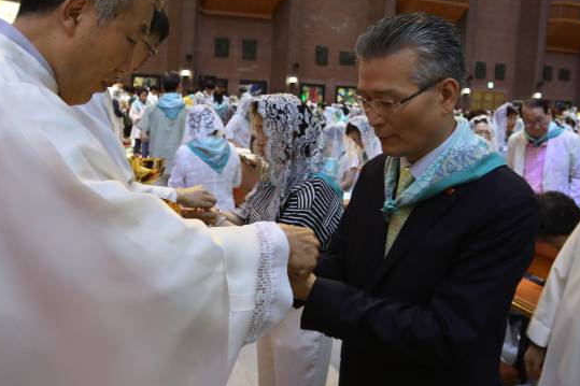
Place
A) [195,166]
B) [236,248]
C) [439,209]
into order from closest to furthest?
[236,248] → [439,209] → [195,166]

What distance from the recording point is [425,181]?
61.5 inches

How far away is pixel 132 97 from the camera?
49.3 ft

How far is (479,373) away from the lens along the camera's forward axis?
1.64 metres

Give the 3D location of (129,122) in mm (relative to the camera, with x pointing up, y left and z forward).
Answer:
(1790, 4019, 13598)

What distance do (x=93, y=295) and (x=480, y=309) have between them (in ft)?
3.07

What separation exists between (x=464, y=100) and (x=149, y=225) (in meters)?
24.9

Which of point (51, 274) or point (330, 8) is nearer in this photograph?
point (51, 274)

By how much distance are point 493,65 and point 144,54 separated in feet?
81.1

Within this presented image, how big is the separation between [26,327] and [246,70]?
66.4ft

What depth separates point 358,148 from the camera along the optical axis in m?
7.36

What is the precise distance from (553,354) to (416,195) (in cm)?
130

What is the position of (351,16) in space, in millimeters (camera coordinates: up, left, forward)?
(6822, -2334, 21177)

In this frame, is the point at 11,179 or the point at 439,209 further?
the point at 439,209

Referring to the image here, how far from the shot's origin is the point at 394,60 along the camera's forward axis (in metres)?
1.51

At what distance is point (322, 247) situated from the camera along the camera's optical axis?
2383mm

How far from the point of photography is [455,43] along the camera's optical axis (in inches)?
62.5

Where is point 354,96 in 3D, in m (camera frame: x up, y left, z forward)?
(3.46, -2.24, 19.73)

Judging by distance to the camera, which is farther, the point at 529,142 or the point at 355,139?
the point at 355,139

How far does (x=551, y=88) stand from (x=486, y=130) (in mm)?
21175

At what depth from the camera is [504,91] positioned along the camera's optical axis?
24494 mm

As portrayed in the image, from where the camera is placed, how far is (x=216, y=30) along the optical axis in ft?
65.6

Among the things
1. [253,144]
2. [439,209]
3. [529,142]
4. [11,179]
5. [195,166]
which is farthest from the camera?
[529,142]
